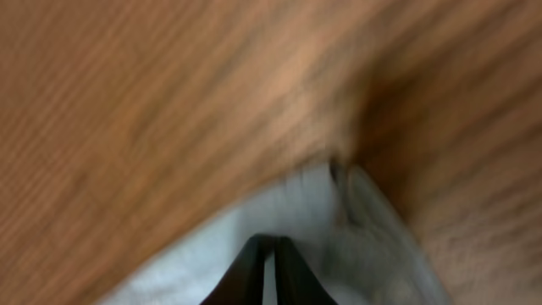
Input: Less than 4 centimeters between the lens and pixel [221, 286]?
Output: no
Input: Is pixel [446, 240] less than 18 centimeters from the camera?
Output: yes
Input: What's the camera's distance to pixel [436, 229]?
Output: 8.3 centimeters
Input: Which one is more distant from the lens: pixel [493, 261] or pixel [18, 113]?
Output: pixel [18, 113]
